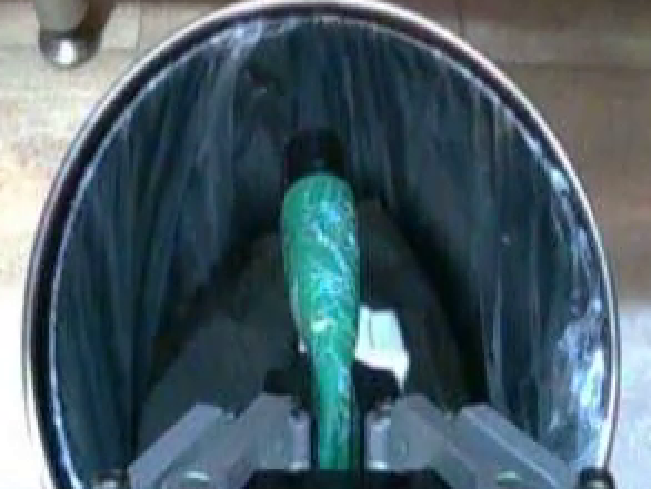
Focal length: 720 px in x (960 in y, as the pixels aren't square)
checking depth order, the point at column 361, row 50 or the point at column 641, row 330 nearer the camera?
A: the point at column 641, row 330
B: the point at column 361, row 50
B
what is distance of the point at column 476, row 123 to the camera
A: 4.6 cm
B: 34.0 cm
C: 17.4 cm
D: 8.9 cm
B
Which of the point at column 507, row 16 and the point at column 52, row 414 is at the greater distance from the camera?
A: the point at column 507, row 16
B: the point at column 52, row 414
A
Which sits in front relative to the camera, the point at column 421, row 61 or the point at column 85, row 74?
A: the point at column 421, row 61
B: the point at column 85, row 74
A
